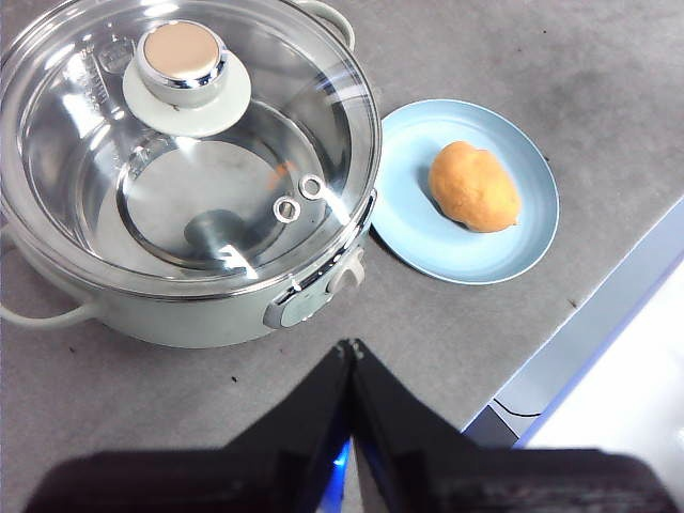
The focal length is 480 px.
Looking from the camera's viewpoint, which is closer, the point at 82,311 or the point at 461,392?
the point at 82,311

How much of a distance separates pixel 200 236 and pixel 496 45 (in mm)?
421

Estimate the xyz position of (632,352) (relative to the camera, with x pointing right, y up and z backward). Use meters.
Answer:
(0.314, -0.106, -0.544)

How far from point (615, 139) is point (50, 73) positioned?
21.39 inches

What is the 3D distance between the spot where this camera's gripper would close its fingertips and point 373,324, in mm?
293

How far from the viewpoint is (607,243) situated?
0.494m

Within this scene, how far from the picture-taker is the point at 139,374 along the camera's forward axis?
378 mm

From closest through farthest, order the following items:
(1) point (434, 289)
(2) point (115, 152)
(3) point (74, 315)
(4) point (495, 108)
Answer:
(3) point (74, 315)
(2) point (115, 152)
(1) point (434, 289)
(4) point (495, 108)

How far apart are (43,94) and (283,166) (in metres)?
0.166

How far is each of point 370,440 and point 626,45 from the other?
0.688 metres

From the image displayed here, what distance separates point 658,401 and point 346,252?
0.405 meters

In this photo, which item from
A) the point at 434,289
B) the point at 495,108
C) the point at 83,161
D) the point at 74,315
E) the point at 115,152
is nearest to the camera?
the point at 74,315

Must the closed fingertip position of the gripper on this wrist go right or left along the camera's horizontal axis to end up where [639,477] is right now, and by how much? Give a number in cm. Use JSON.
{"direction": "right", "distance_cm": 3.2}

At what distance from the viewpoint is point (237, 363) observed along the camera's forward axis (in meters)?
0.393

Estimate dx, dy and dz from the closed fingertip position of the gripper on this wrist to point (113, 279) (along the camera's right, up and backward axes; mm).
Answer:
(-129, 15, -134)

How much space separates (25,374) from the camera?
14.35 inches

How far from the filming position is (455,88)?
0.537m

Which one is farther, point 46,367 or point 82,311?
point 46,367

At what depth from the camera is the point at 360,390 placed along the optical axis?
10.1 cm

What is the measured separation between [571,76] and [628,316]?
11.37 inches

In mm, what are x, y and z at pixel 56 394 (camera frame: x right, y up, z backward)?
(-219, -103, -363)

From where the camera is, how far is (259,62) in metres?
0.371

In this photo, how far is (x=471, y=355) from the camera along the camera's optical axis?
427 millimetres

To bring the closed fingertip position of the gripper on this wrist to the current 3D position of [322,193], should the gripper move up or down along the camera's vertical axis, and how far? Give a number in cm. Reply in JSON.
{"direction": "up", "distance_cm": 6.8}

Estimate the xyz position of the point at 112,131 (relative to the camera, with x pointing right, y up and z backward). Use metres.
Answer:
(-0.177, 0.094, -0.365)

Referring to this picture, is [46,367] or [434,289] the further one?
[434,289]

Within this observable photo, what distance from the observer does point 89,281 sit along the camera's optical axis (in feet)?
0.868
